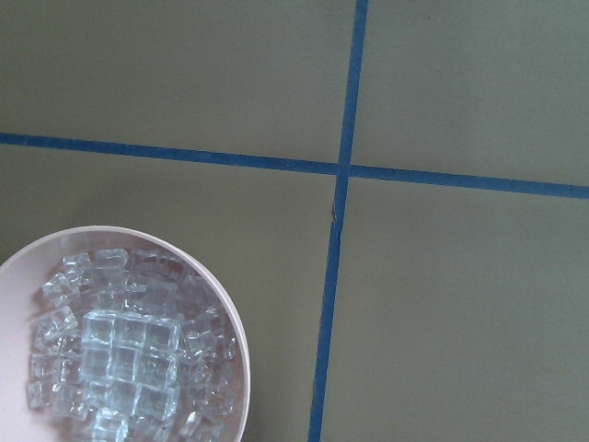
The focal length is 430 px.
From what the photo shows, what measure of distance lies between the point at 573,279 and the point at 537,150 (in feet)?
0.359

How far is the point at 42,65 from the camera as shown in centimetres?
38.9

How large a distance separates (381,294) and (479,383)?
108 millimetres

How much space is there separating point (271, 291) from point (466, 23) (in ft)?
0.919

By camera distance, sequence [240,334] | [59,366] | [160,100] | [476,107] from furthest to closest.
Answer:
[160,100]
[476,107]
[59,366]
[240,334]

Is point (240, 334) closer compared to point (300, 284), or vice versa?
point (240, 334)

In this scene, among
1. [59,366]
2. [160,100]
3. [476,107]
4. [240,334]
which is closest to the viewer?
[240,334]

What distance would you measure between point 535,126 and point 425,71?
10.1cm

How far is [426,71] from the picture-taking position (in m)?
0.359

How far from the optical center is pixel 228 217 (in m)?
0.371

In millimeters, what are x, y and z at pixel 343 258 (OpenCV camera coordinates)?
(41, 33, 362)

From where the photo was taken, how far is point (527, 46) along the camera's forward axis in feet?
1.155

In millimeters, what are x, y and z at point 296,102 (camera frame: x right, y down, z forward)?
(1, -101, 368)

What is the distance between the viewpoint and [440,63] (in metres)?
0.358

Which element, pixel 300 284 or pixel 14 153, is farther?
pixel 14 153

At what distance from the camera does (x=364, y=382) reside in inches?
14.12

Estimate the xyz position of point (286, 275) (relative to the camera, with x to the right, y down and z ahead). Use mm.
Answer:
(-8, 48, 366)

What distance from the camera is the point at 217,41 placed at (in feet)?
1.230

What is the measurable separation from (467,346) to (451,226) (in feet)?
0.328

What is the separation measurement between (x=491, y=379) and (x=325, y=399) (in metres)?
0.139

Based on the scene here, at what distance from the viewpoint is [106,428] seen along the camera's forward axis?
1.051 ft

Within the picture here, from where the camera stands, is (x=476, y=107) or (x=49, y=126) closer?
(x=476, y=107)

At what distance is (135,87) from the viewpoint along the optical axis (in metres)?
0.381
